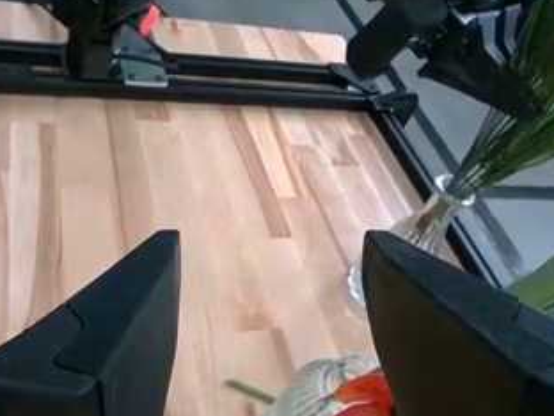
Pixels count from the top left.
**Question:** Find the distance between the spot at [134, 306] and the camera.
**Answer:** About 7.5cm from the camera.

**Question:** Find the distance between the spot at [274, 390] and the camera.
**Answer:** About 46.5cm from the camera.

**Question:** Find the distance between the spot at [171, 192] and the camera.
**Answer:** About 56.8cm from the camera.

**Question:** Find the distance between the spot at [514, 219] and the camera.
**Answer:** About 217.4cm from the camera.

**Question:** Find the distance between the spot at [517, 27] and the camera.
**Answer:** About 40.0cm from the camera.

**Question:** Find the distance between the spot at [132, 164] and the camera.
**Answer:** About 57.5cm from the camera.

